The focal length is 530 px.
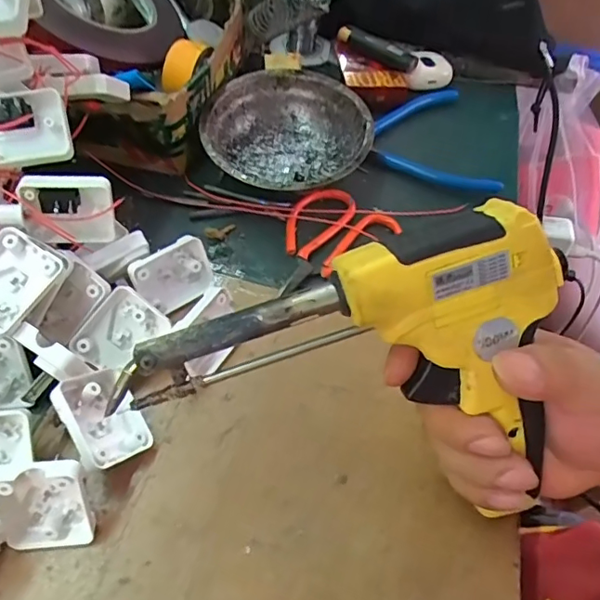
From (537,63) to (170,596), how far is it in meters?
0.52

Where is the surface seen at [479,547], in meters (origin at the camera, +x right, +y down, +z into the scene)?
(0.091, 0.125, 0.266)

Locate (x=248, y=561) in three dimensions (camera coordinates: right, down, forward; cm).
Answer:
(-2.5, 12.7, 25.6)

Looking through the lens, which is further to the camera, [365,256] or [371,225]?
[371,225]

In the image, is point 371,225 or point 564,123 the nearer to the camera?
point 371,225

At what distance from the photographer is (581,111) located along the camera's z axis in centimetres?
55.6

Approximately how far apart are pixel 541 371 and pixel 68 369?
22.0 centimetres

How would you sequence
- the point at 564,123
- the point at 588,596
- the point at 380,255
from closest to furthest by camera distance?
1. the point at 380,255
2. the point at 588,596
3. the point at 564,123

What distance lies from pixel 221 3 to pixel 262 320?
1.301ft

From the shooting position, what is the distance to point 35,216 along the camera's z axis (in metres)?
0.29

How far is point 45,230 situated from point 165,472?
150 millimetres

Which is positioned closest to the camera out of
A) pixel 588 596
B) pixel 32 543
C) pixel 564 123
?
pixel 32 543

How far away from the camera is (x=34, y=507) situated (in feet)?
0.82

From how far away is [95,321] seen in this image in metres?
0.30

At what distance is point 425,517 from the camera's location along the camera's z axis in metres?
0.27

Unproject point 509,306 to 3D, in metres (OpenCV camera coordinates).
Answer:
(0.086, 0.003, 0.218)

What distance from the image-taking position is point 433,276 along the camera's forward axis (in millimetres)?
206

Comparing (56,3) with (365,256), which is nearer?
(365,256)

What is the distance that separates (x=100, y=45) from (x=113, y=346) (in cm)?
23.0

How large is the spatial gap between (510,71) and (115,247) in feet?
1.34

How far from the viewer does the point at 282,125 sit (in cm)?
44.6

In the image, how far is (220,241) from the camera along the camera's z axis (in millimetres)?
379

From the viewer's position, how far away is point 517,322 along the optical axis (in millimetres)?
221
